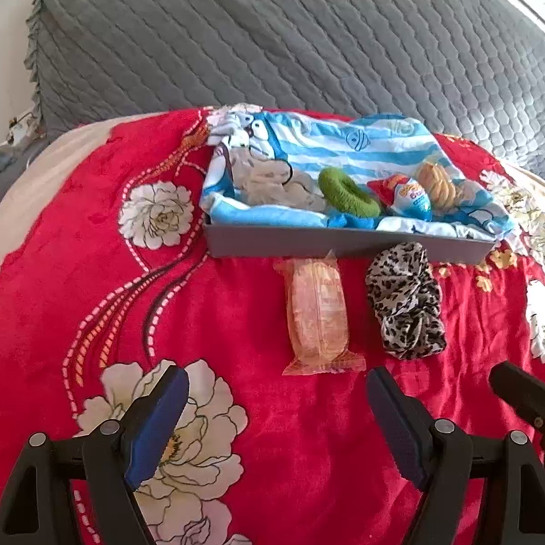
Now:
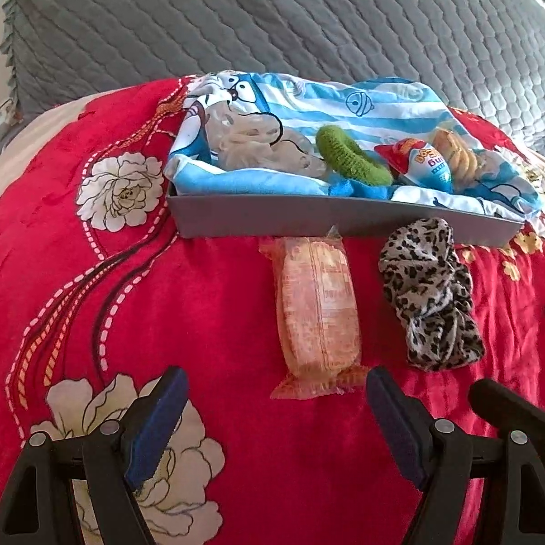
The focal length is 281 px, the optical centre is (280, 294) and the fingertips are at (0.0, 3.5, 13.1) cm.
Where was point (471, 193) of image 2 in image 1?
[450, 218]
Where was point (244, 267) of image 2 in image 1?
[263, 280]
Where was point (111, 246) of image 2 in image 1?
[152, 261]
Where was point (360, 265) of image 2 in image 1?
[351, 280]
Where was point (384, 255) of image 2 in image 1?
[369, 272]
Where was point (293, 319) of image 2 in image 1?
[299, 318]
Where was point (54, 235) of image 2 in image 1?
[100, 249]
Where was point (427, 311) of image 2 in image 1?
[396, 312]
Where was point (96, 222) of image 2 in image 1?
[137, 240]
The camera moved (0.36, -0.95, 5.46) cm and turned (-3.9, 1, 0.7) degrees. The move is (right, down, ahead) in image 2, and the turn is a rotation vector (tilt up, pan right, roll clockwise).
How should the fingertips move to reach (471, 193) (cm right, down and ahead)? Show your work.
Same point in image 1: (450, 218)
Lens distortion: too large to triangulate
Depth by eye ~ 21.3 cm
Right of the camera ~ 18.7 cm
Down from the camera ~ -9.9 cm
From the fingertips = (right, down, depth) - fingertips = (18.7, -9.9, 21.3) - (0.0, 3.5, 13.1) = (18.7, -13.4, 8.2) cm
If I closed now, would that point be between the fingertips? no
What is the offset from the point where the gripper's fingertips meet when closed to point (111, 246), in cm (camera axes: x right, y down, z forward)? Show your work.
Same point in image 1: (152, 261)
Lens distortion: too large to triangulate
Depth by eye ~ 17.8 cm
Right of the camera ~ -12.5 cm
Down from the camera ~ -3.5 cm
From the fingertips = (right, down, depth) - fingertips = (-12.5, -3.5, 17.8) - (0.0, 3.5, 13.1) = (-12.5, -7.0, 4.7) cm
If I closed now, would that point be between the fingertips? no
